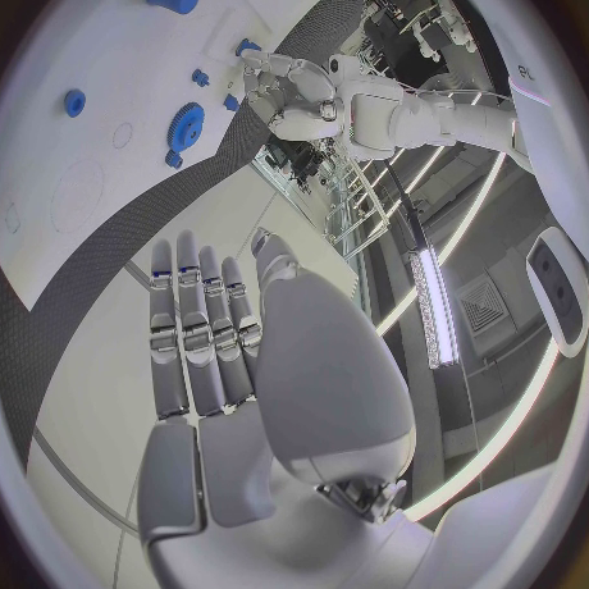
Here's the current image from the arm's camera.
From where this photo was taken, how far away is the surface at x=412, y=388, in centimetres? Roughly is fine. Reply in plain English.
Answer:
The surface at x=412, y=388 sits 234 cm from the camera.
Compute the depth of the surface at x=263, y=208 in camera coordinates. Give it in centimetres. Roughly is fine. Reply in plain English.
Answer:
The z-distance from the camera to the surface at x=263, y=208 is 131 cm.
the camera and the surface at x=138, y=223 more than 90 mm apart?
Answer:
Yes
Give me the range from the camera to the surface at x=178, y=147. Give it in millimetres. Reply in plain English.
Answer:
In this image, the depth of the surface at x=178, y=147 is roughly 178 mm.
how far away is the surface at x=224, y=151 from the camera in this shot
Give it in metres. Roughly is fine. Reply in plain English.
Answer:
In this image, the depth of the surface at x=224, y=151 is roughly 0.38 m.
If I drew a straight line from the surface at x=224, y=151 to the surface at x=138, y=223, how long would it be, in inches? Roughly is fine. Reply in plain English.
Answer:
The distance from the surface at x=224, y=151 to the surface at x=138, y=223 is 11 in.
